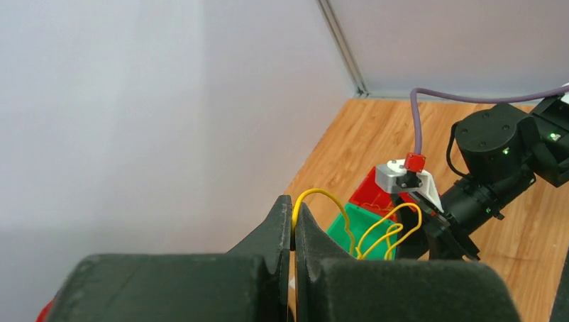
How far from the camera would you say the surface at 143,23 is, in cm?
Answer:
The z-distance from the camera to the surface at 143,23 is 64.7 centimetres.
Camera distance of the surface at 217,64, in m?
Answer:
The depth of the surface at 217,64 is 0.778 metres.
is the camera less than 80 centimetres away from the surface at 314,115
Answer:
no
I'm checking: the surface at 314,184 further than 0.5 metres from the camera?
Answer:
yes
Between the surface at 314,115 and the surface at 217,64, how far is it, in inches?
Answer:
The Euclidean distance from the surface at 217,64 to the surface at 314,115 measures 15.4 inches.
